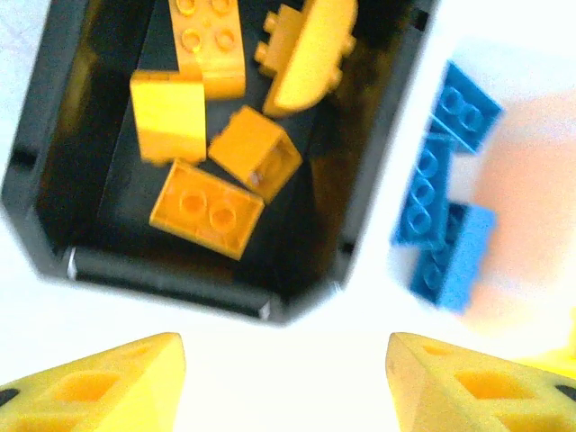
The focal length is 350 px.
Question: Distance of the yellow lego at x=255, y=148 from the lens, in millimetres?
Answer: It's about 172 mm away.

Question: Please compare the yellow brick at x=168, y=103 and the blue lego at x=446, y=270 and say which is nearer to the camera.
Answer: That's the yellow brick.

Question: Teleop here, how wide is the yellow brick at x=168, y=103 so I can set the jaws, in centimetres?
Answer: Best guess: 3.1 cm.

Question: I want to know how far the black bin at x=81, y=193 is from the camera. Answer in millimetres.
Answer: Depth: 152 mm.

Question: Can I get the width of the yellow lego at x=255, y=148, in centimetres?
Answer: It's about 4.2 cm across.

